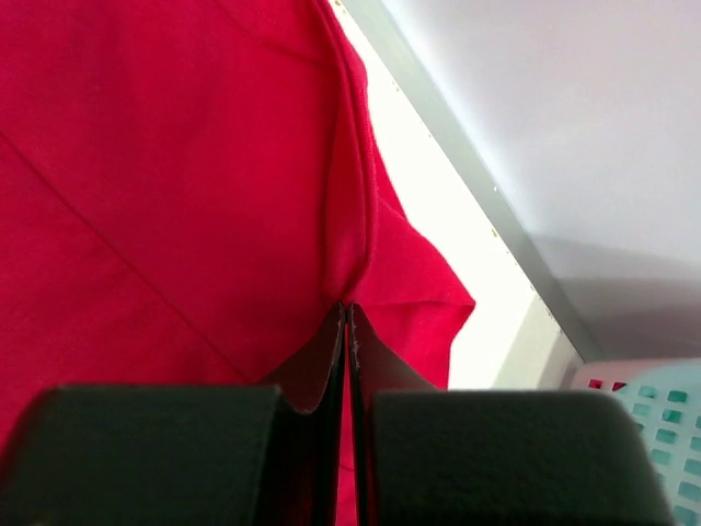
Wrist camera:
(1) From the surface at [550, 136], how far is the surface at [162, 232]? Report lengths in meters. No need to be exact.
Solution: 0.17 meters.
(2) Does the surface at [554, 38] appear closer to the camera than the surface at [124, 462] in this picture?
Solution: No.
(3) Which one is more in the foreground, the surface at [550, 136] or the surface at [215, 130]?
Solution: The surface at [215, 130].
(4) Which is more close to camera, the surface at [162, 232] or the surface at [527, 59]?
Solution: The surface at [162, 232].
